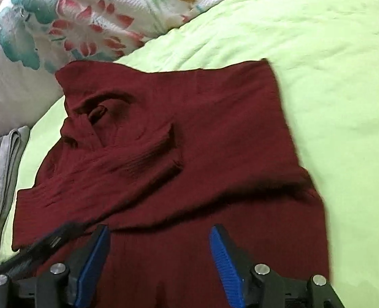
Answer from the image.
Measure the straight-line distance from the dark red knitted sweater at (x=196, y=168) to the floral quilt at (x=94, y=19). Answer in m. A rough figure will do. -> 0.42
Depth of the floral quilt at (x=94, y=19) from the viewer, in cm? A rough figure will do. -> 36
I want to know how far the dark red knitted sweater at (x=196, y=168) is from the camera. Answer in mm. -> 208
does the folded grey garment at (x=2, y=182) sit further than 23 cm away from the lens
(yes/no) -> Yes
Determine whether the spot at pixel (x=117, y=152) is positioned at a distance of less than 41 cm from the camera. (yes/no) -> Yes
